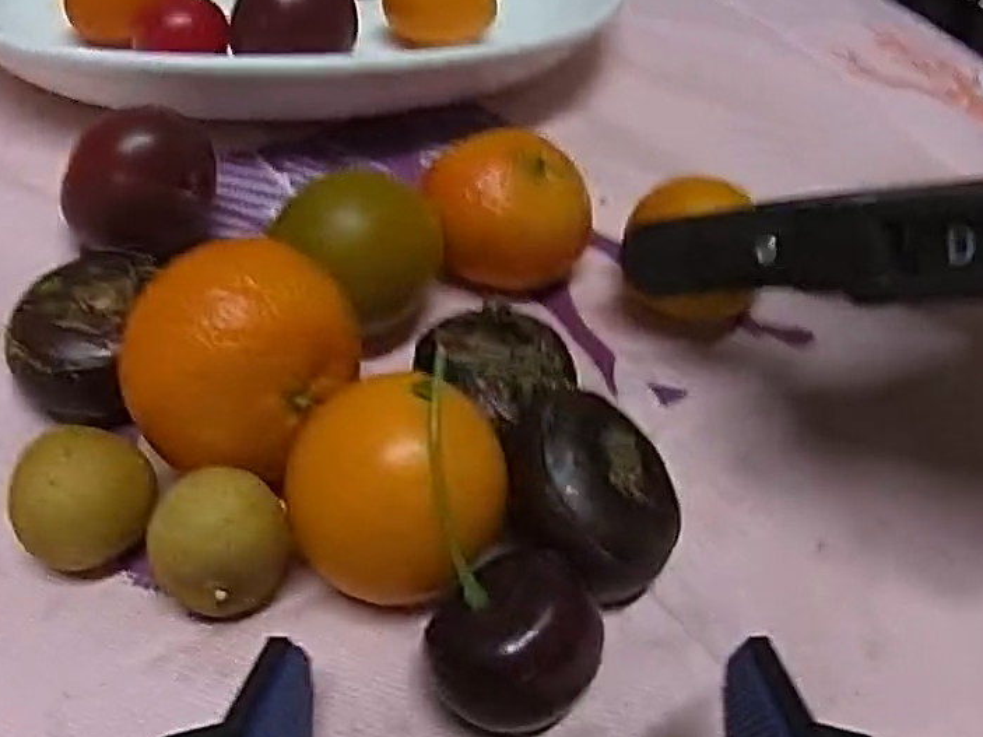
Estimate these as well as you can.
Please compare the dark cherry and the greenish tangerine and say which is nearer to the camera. Closer: the dark cherry
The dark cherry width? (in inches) 1.1 in, roughly.
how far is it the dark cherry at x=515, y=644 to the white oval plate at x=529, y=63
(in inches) approx 7.1 in
